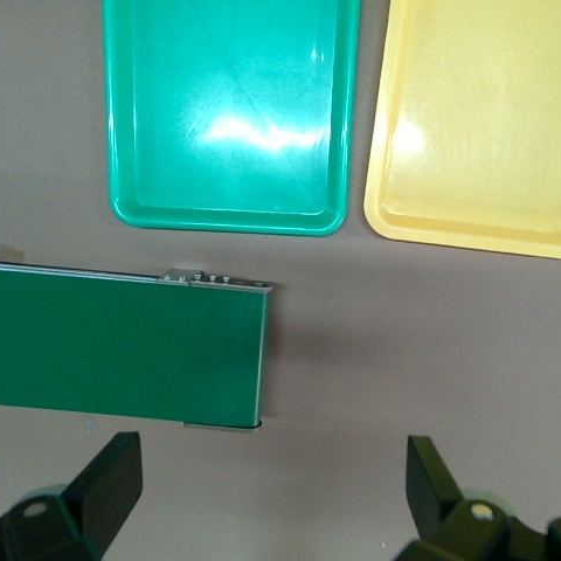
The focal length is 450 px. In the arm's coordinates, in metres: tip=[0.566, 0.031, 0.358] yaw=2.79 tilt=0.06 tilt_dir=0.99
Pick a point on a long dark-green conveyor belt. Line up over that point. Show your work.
Long dark-green conveyor belt: pixel (95, 344)
Where the gripper would land: (299, 279)
Offset right in the picture ≈ -0.209 m
Offset up in the picture ≈ -0.054 m
Picture right, in the arm's axes = (cos(yaw), sin(yaw)) = (cos(2.79), sin(2.79)) = (-0.939, 0.344)
Picture up, in the arm's axes = (-sin(yaw), cos(yaw)) = (-0.344, -0.939)
Move = offset right × picture right + offset up × picture up = -0.209 × (-0.939, 0.344) + (-0.054) × (-0.344, -0.939) = (0.215, -0.021) m
New position = tip + move = (0.566, 0.031) + (0.215, -0.021) = (0.781, 0.010) m
Length of the move = √(0.215² + (-0.021)²) = 0.216 m
Lined up before moving (within 0.02 m)? 0.216 ≥ 0.02, so no
